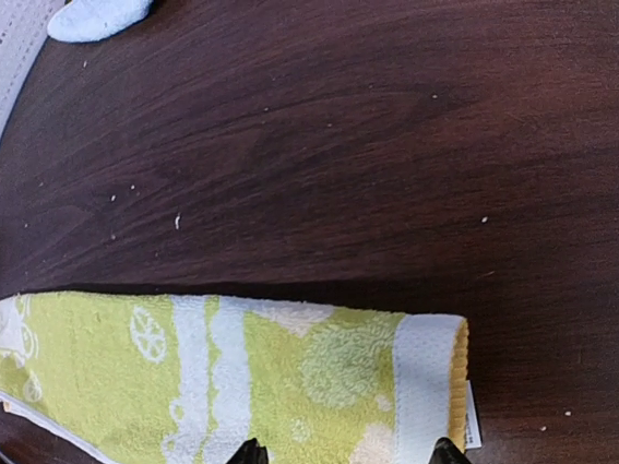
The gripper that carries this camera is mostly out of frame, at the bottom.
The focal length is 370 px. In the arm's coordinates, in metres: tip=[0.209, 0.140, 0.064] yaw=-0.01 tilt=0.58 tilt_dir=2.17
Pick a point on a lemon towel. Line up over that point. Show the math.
Lemon towel: at (156, 384)
Where the gripper would land: (383, 413)
Error right in the picture ≈ -0.133 m
Error up in the picture ≈ -0.009 m, after correcting for the viewing angle (in raw pixels, the point is above the landing spot)
Picture right, in the arm's axes = (cos(yaw), sin(yaw)) = (cos(-0.01), sin(-0.01)) = (1.000, -0.010)
Picture up, in the arm's axes = (-sin(yaw), cos(yaw)) = (0.010, 1.000)
Move = error right * picture right + error up * picture up = -0.133 * (1.000, -0.010) + (-0.009) * (0.010, 1.000) = (-0.133, -0.008) m
Target = tip + move = (0.209, 0.140) + (-0.133, -0.008) = (0.076, 0.132) m
Length of the move = sqrt((-0.133)^2 + (-0.008)^2) = 0.133 m
Lined up already (within 0.02 m)? 0.133 >= 0.02, so no
